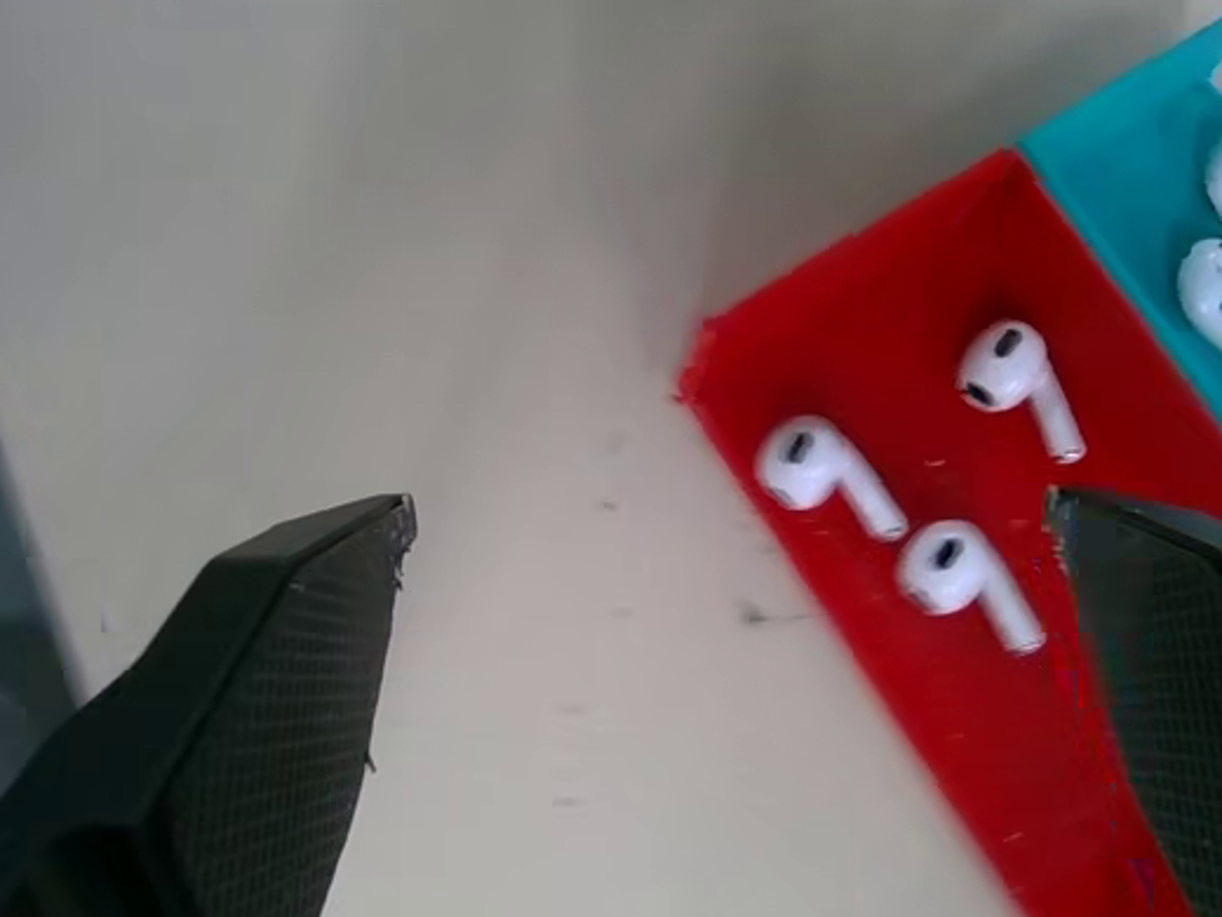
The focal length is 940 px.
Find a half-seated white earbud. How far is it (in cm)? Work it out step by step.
Pixel: (950, 567)
Edge pixels: (916, 536), (1031, 650)
Apparent span = sqrt((1031 - 916)^2 + (650 - 536)^2) = 162 px
Physical span: about 3.2 cm
Distance = focal length * physical span / apparent span = 940 * 3.2 / 162 = 18.6 cm
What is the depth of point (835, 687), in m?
0.193
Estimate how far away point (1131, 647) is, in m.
0.087
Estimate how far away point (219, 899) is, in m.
0.061
